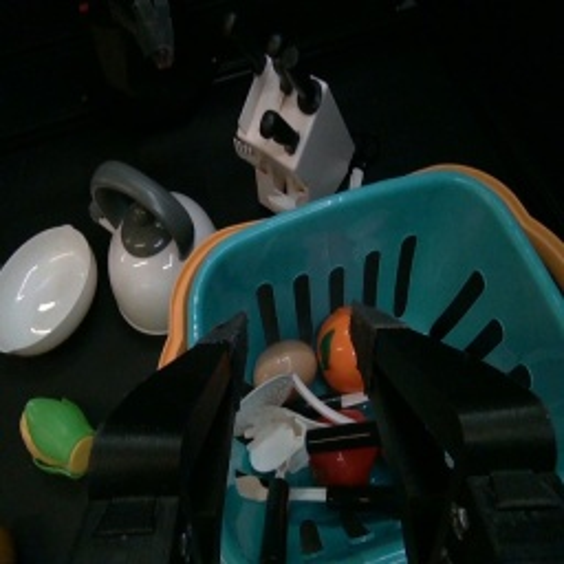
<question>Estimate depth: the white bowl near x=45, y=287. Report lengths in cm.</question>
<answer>about 38.4 cm</answer>
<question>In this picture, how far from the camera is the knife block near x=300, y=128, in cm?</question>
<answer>about 32.0 cm</answer>
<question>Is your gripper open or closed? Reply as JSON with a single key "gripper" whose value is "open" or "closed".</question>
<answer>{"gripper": "open"}</answer>
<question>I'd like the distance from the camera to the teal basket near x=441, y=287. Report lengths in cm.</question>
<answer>about 29.1 cm</answer>
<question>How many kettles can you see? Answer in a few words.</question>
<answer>One kettle</answer>
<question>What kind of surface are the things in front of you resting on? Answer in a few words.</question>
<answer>A dark, black surface</answer>
